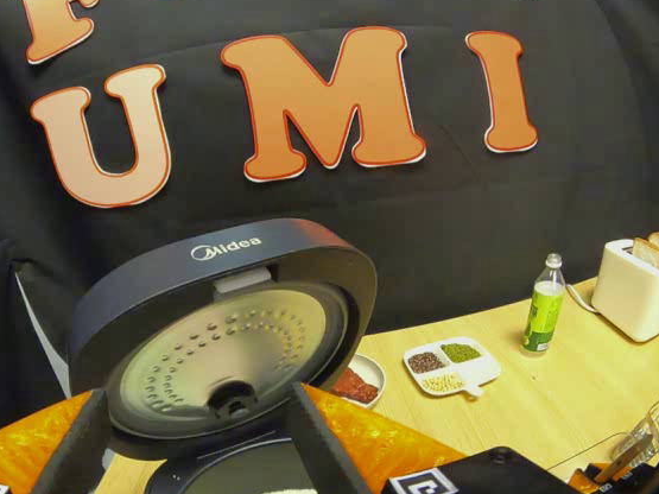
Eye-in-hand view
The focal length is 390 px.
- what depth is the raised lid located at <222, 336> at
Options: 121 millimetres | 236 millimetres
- 236 millimetres
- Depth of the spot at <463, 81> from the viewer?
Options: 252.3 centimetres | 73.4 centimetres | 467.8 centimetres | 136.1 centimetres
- 73.4 centimetres
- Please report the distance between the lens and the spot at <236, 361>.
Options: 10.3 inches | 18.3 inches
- 10.3 inches
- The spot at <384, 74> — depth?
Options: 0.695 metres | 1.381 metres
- 0.695 metres
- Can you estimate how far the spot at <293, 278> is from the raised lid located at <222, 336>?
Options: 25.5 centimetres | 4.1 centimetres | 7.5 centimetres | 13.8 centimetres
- 7.5 centimetres
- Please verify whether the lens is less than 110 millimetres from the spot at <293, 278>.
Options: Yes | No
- No
